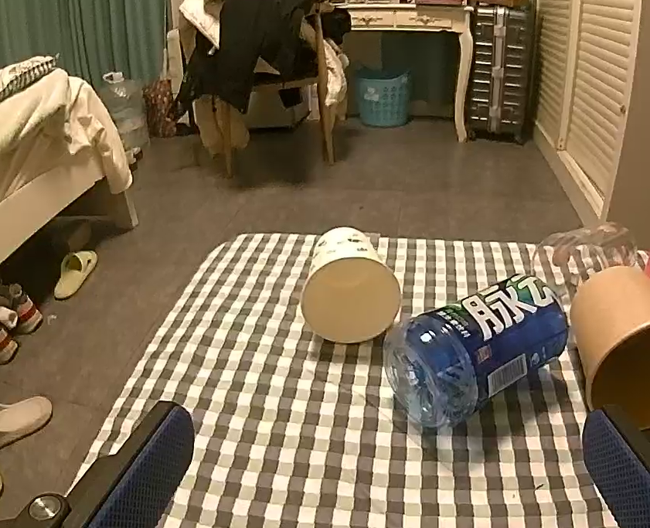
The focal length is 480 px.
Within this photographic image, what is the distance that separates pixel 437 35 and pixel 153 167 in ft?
5.368

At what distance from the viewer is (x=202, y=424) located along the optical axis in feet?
0.954

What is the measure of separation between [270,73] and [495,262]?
159.1cm

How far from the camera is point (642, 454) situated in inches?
2.89

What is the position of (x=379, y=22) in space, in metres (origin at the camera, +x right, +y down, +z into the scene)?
(0.238, -1.176, 2.099)

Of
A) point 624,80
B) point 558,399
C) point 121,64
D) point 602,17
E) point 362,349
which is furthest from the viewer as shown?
point 121,64

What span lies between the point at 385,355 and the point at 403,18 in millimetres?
2188

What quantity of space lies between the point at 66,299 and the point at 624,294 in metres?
1.472

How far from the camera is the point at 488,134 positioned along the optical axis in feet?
7.701

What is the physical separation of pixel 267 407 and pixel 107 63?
3529 millimetres

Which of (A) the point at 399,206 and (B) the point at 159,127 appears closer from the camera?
(A) the point at 399,206

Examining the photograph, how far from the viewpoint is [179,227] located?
1686 millimetres

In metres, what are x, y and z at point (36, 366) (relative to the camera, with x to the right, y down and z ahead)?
(-0.775, 0.261, 1.078)

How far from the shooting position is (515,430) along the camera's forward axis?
0.879 ft

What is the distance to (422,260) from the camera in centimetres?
44.2

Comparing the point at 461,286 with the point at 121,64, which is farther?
the point at 121,64

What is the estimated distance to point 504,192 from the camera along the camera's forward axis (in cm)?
178.8

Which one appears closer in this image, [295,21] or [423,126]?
[295,21]

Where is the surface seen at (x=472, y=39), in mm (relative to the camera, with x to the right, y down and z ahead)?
(682, -1093, 2032)

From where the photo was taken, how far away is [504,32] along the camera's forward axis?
1970 mm

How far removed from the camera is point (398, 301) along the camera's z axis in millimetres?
340

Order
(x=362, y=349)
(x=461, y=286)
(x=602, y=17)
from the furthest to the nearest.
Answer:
(x=602, y=17) > (x=461, y=286) > (x=362, y=349)

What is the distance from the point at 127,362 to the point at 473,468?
1034mm
